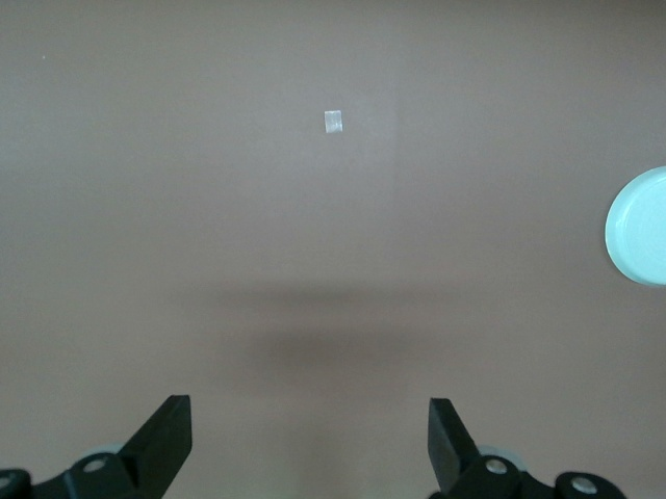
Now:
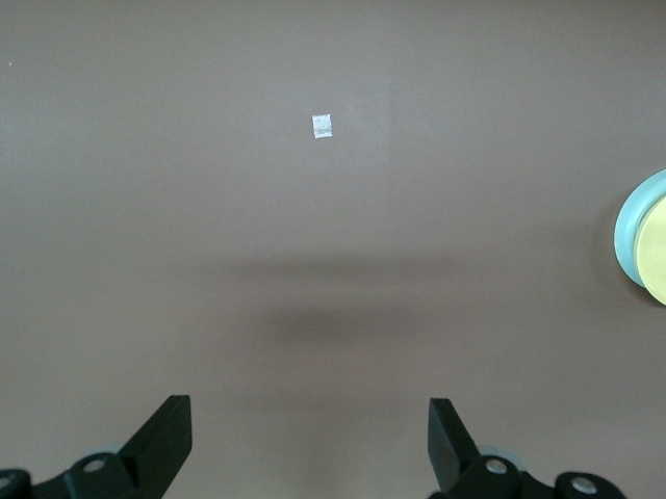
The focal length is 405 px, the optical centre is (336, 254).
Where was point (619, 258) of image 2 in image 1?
[611, 253]
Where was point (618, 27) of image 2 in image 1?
[607, 38]
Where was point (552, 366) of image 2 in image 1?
[547, 357]
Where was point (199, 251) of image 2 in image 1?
[212, 237]
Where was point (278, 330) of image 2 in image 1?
[285, 315]
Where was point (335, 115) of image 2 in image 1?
[346, 112]
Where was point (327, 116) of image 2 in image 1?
[338, 113]
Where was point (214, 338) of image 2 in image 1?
[223, 322]
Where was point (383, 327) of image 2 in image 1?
[386, 315]
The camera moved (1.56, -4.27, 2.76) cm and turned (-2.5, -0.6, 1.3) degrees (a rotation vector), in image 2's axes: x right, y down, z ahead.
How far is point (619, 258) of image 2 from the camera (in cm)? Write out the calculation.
Match in image 1: (611, 253)
Lens distortion: small
Corrected for the turn = (611, 253) rotated by (2.5, 0.6, -1.3) degrees = (617, 229)
Parallax in y = 229 - 258 = -29 px
Pixels from centre = 229 - 254 = -25 px
Depth = (focal length * move down - pixels from centre * move ahead) / parallax = (405 * (-4.27) - (-25) * 2.76) / (-29) = (-1729.35 - (-69)) / (-29) = -1660.35 / (-29) = 57.3 cm
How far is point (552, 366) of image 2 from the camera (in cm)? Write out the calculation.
Match in image 1: (547, 357)
Lens distortion: small
Corrected for the turn = (547, 357) rotated by (2.5, 0.6, -1.3) degrees = (552, 334)
Parallax in y = 334 - 366 = -32 px
Pixels from centre = 334 - 254 = 80 px
Depth = (focal length * move down - pixels from centre * move ahead) / parallax = (405 * (-4.27) - 80 * 2.76) / (-32) = (-1729.35 - 220.8) / (-32) = -1950.15 / (-32) = 60.9 cm
